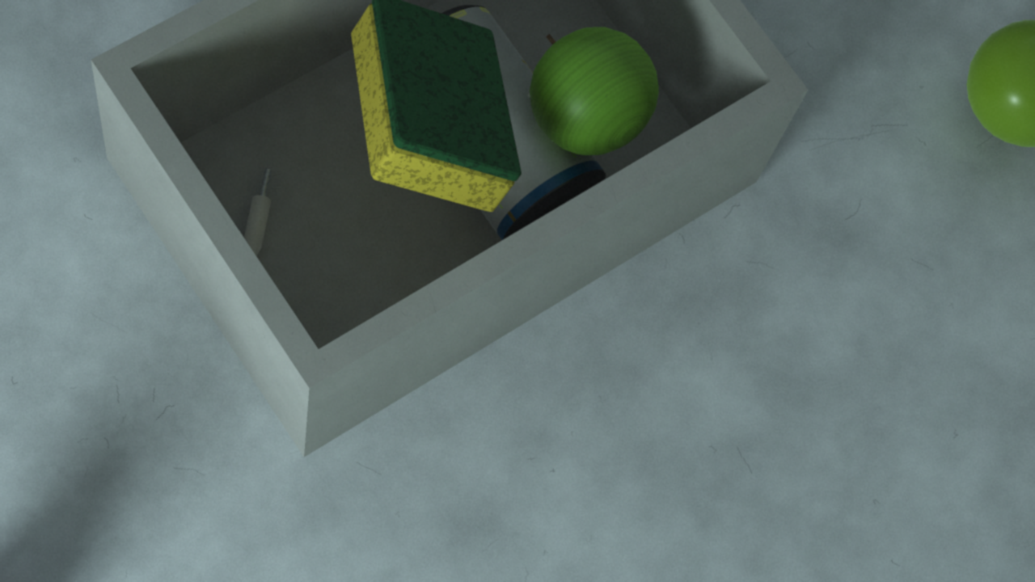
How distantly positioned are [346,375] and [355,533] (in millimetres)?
117

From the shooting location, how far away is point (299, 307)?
1.129 meters

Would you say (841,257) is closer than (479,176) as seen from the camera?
No

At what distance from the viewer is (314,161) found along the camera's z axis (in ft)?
3.803

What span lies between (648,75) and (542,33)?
5.65 inches

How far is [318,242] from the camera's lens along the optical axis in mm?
1143

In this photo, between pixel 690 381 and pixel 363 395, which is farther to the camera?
pixel 690 381

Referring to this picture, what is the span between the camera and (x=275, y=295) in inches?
39.61

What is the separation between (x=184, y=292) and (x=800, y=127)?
36.0 centimetres

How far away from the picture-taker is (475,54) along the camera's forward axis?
3.534 ft

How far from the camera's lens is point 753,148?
111.5cm

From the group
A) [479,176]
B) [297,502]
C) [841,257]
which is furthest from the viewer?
[841,257]

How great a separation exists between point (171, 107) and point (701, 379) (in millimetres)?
318

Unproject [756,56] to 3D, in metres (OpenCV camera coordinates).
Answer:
(0.122, -0.120, 1.080)

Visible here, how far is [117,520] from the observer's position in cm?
108.1

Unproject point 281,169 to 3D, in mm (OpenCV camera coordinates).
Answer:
(-129, -67, 1155)

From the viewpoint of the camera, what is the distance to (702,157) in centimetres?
106.5

